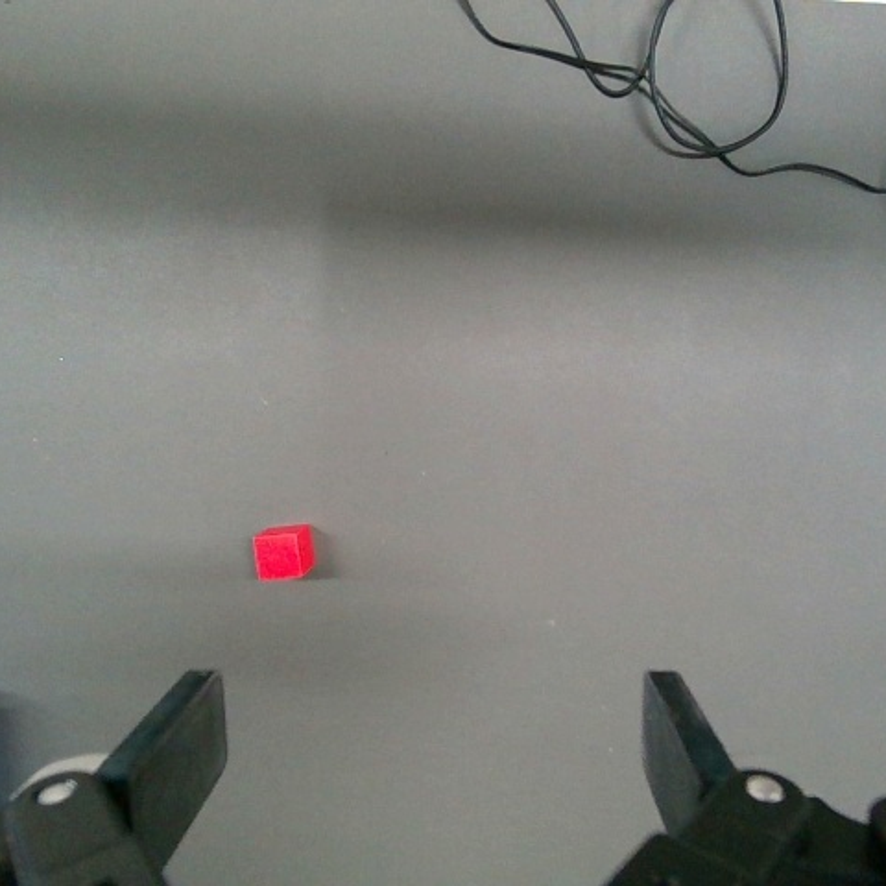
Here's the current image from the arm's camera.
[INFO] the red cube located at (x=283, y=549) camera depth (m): 0.553
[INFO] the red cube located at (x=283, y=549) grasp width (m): 0.048
